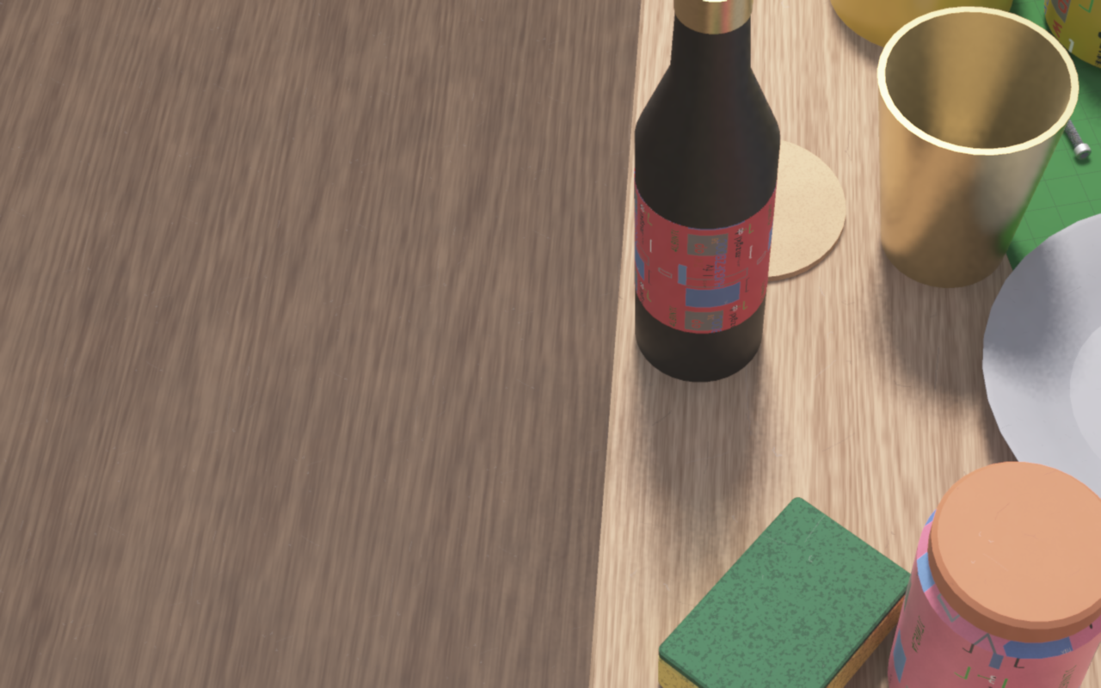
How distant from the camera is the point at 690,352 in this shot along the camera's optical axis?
85.7cm

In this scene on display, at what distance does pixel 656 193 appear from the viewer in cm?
77.7

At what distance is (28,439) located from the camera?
1.957 meters

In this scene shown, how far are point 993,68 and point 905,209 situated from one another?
77 millimetres

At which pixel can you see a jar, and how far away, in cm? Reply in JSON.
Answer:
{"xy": [1004, 585], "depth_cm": 67.3}

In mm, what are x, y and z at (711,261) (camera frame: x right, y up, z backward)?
(68, 35, -800)

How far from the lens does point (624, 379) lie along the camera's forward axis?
87.9cm

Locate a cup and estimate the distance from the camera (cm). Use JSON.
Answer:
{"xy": [972, 105], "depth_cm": 88.7}

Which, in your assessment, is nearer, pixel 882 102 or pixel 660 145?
pixel 660 145

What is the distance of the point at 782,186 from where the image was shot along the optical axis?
93.5 centimetres

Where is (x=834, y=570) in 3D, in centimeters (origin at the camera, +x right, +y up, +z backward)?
(11.7, -9.3, -78.3)

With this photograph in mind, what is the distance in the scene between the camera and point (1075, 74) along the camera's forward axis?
0.824 meters

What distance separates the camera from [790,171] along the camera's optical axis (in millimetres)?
940

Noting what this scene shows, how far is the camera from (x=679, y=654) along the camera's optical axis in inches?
30.11

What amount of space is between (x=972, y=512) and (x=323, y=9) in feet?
5.634

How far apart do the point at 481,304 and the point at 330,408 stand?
0.199m

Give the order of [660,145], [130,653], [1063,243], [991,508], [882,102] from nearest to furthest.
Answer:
[991,508] < [660,145] < [882,102] < [1063,243] < [130,653]

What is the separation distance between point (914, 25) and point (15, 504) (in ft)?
4.310

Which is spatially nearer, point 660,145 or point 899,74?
point 660,145
